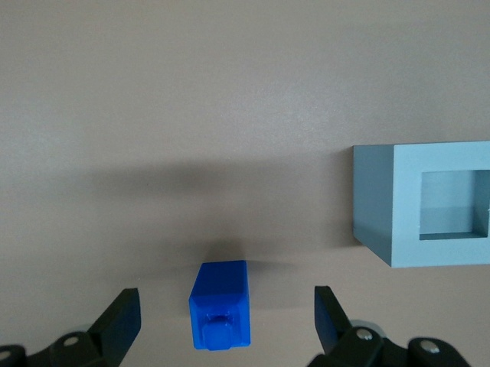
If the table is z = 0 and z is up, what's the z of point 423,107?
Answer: It's 0.0 centimeters up.
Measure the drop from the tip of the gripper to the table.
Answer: The tips are 13.9 centimeters up.
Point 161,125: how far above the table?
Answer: Its height is 0.0 centimeters.
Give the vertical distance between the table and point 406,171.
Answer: It's 8.0 centimeters up.
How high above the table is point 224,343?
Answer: Its height is 8.7 centimeters.
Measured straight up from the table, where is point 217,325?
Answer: It's 8.8 centimeters up.
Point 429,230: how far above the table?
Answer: Its height is 6.7 centimeters.
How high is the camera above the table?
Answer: It's 28.5 centimeters up.
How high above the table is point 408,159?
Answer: Its height is 8.0 centimeters.
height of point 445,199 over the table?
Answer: It's 6.8 centimeters up.
